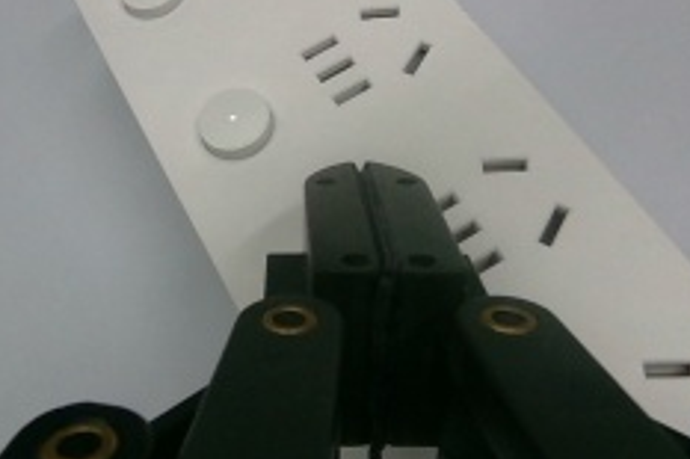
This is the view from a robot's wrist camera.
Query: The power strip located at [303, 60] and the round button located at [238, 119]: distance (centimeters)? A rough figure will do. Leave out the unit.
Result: 2
